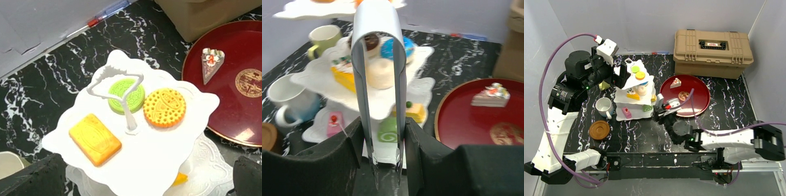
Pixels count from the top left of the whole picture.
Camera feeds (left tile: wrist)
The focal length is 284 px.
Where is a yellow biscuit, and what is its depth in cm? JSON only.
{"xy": [93, 137], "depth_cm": 30.7}
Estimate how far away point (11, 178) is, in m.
0.106
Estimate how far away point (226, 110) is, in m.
0.588
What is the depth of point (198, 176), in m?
0.412
